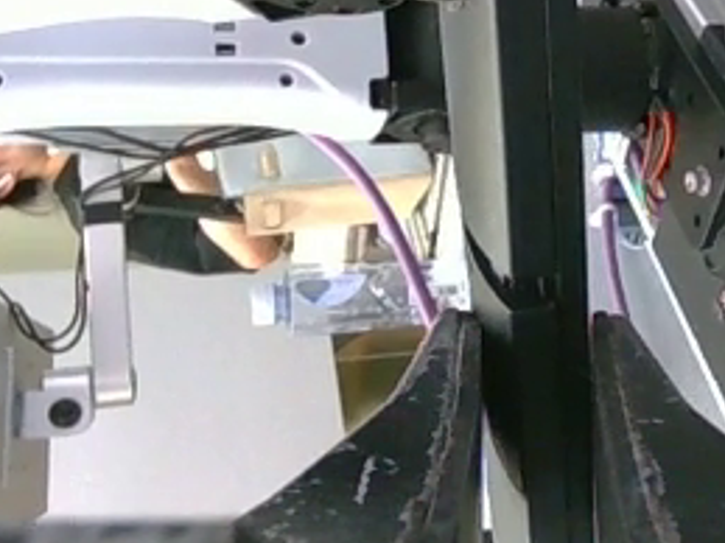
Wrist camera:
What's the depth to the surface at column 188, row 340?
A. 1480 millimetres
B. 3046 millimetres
B. 3046 millimetres

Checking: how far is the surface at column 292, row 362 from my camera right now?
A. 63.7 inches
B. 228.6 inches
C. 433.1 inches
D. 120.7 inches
D. 120.7 inches

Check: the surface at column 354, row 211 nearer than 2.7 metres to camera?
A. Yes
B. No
A. Yes

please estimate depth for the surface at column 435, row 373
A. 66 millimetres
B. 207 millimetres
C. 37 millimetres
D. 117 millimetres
D. 117 millimetres

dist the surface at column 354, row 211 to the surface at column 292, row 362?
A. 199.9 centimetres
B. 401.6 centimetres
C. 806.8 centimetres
A. 199.9 centimetres

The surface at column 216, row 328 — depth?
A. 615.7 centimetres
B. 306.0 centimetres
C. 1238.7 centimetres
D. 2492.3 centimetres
B. 306.0 centimetres

